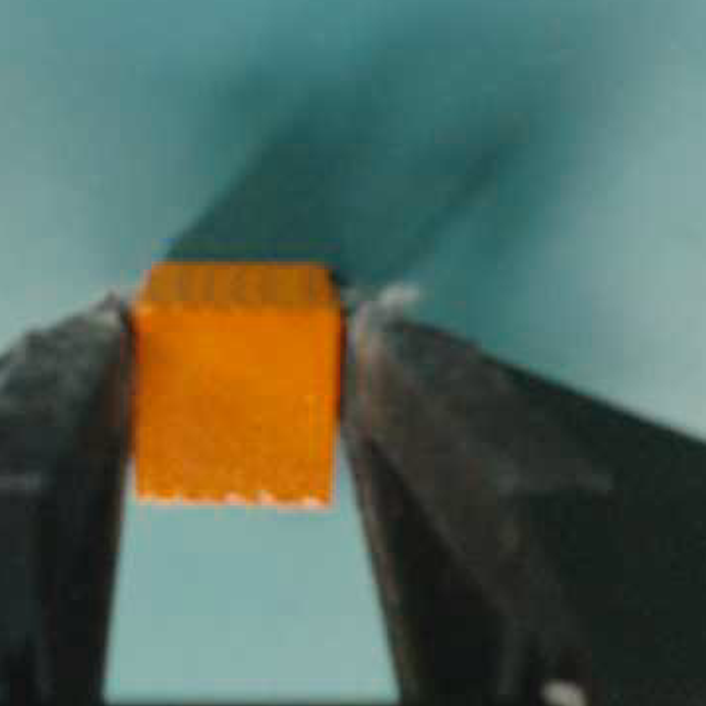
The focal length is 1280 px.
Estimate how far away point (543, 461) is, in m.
0.083
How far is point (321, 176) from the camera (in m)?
0.142
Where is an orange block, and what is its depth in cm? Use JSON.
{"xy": [236, 341], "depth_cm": 12.2}
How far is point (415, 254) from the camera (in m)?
0.142
